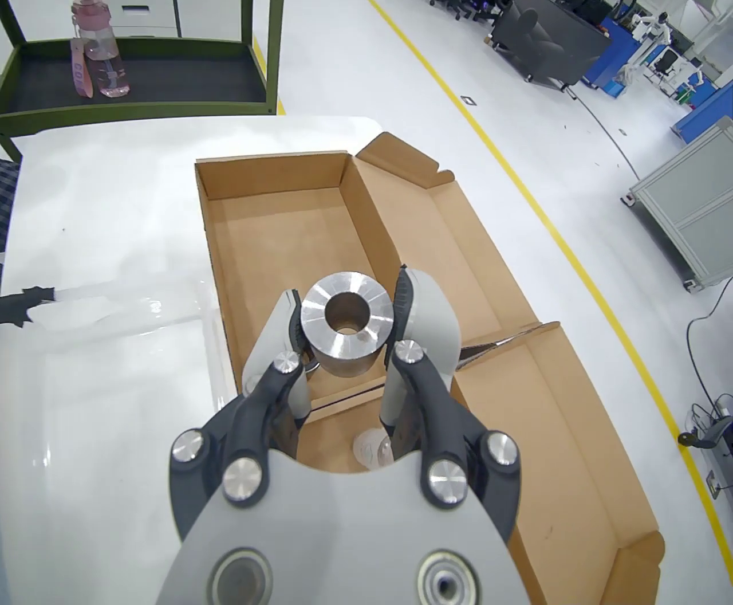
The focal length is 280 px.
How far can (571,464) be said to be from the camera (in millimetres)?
344

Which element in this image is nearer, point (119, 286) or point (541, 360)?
point (119, 286)

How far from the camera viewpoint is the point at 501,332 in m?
0.411

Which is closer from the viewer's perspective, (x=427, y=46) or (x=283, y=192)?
(x=283, y=192)

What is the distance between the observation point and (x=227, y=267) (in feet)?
1.169

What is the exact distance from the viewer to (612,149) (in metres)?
2.735

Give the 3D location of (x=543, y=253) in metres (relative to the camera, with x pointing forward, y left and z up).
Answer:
(1.510, -1.073, 0.222)

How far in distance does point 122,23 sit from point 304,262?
1.928m

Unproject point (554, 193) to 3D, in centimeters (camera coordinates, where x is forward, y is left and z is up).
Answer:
(186.6, -142.2, 70.7)

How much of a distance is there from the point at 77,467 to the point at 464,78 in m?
3.136

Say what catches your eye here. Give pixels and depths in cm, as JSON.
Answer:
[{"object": "steel bushing", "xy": [344, 341], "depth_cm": 10.6}]

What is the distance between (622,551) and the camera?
1.027 ft

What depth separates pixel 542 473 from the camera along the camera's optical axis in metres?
0.301

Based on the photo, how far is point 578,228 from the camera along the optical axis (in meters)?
1.762

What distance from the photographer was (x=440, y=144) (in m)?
1.687

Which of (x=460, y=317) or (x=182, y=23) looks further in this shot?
(x=182, y=23)

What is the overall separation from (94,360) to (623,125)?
5.504m

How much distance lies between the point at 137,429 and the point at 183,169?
358 mm
